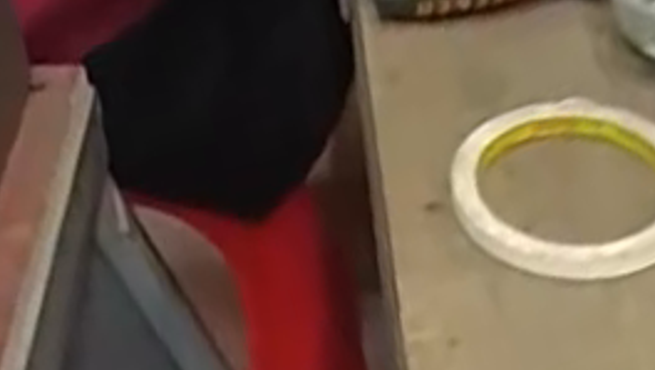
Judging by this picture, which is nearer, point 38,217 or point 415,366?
point 415,366

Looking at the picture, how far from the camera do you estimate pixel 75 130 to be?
0.66 metres

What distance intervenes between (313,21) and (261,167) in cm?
11.9

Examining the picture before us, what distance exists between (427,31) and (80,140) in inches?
6.68

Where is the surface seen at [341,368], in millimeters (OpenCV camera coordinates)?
(11, 150, 1156)

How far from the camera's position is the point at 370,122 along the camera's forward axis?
2.060 ft

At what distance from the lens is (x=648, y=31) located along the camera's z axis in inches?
23.93

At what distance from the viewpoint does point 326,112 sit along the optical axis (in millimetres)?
900

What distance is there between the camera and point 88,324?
730mm

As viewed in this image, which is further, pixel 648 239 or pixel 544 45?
pixel 544 45

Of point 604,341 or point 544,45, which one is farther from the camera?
point 544,45

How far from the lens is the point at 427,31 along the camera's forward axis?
25.15 inches

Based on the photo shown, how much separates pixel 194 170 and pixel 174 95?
0.07 m

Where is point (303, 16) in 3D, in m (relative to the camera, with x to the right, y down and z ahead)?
(-0.014, -0.102, 0.856)

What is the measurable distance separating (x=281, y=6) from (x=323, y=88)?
63mm

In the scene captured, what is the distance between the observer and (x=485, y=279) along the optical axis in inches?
20.90

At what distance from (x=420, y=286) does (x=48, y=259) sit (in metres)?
0.18

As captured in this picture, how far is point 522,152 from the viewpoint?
0.58 meters

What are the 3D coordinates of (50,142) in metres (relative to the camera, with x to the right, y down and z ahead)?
(-0.125, -0.019, 0.648)

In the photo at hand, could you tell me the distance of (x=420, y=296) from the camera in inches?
20.64

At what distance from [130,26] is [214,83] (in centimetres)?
6.2
